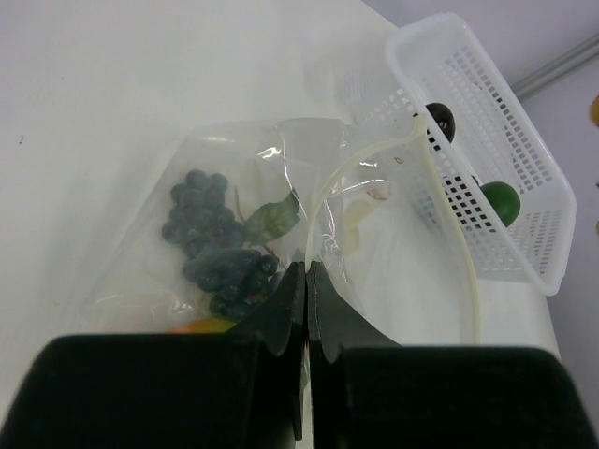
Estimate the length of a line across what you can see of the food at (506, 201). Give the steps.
Physical span ≈ 5.9 cm
Endpoints: (493, 182), (516, 217)
Span in pixels = √((516 - 493)² + (217 - 182)²) = 42 px
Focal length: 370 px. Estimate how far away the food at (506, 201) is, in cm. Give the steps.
Depth = focal length · physical span / span in pixels = 370 · 5.9 / 42 = 52.0 cm
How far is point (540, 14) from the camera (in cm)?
62.0
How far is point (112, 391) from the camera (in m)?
0.032
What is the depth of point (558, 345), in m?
0.616
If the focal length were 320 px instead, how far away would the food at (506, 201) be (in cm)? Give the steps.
Depth = focal length · physical span / span in pixels = 320 · 5.9 / 42 = 45.0 cm
